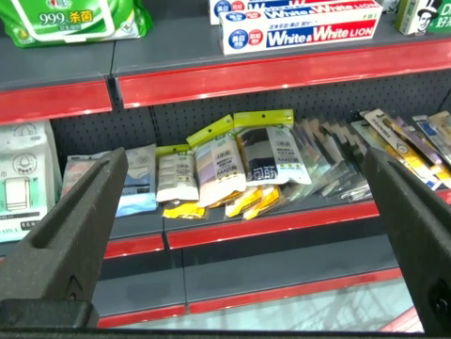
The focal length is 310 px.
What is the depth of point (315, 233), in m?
1.09
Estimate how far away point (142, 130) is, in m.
0.82
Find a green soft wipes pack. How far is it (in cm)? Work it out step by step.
Position in the image: (44, 23)
Endpoints: (4, 24), (151, 24)
Span in pixels = 151 - 4 = 147 px
Real span ≈ 19.6 cm
Depth = focal length * real span / span in pixels = 310 * 19.6 / 147 = 41.3 cm
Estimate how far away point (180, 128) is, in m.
0.83
